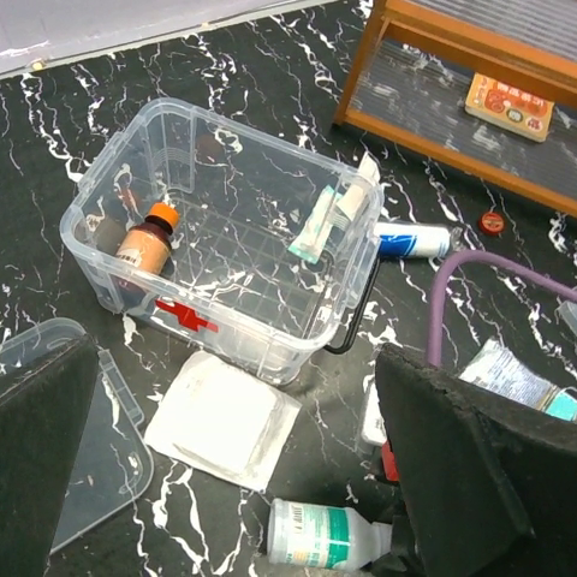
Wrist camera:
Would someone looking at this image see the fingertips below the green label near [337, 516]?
No.
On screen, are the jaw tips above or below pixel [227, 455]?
Above.
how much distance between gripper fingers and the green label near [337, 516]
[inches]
10.3 in.
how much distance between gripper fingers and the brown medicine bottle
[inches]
11.7 in.
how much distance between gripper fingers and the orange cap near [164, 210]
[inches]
13.0 in.
